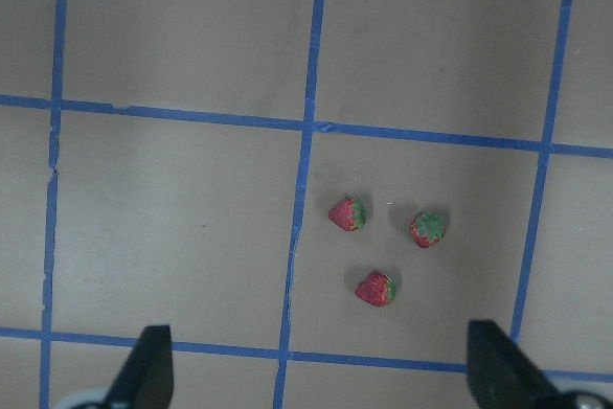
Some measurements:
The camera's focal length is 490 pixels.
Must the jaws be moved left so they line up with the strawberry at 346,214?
no
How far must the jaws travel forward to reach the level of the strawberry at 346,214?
I'd say 0.296 m.
